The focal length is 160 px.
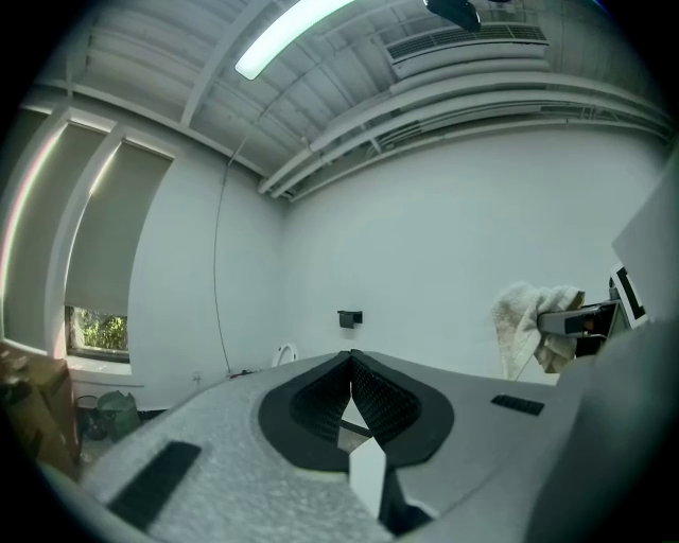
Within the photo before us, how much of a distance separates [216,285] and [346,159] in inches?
76.72

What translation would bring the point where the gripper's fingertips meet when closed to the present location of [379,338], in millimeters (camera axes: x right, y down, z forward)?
(256, 445, 1007)

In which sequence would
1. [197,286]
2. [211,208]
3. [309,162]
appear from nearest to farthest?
[197,286], [211,208], [309,162]

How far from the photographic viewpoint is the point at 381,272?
119.4 centimetres

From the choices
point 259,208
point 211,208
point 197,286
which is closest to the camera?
point 197,286

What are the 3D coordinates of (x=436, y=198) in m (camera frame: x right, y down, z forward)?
(0.691, -0.545, 1.030)

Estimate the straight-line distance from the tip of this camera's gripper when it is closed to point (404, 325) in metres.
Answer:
1.063

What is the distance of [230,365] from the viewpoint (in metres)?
1.282

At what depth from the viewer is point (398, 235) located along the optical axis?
1.160 metres

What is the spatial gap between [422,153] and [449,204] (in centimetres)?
58.2

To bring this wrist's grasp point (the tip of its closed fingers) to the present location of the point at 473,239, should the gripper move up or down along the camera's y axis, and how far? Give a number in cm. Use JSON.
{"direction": "up", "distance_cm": 26.6}

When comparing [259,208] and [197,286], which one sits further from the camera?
[259,208]

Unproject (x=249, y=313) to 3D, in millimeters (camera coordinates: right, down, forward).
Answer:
(-1010, 448, 1545)

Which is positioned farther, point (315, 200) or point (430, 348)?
point (315, 200)

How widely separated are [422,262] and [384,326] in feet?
1.738

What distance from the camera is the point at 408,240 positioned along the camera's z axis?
1110 millimetres

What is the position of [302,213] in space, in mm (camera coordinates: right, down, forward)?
(-500, -716, 1859)

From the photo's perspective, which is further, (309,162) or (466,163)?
(309,162)

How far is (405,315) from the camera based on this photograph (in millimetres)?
1043

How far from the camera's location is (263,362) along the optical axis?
1.561 m

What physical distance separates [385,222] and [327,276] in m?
0.707

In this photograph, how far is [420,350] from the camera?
0.942 metres

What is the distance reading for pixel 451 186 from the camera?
971mm

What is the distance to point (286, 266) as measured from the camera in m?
1.852

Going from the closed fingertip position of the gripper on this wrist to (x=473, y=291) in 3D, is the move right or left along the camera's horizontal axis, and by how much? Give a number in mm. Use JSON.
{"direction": "right", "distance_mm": 793}

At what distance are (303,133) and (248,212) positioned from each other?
107.3cm

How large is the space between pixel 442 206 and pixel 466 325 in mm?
826
